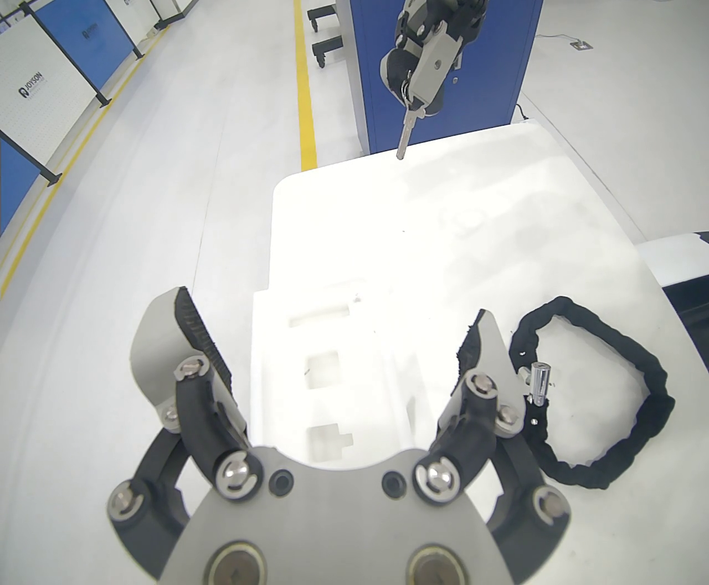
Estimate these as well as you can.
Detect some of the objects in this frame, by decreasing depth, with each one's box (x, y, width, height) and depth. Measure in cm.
blue partition panel: [350, 0, 192, 153]; 98.6 cm
white foam tray: [249, 280, 186, 189]; 35.6 cm

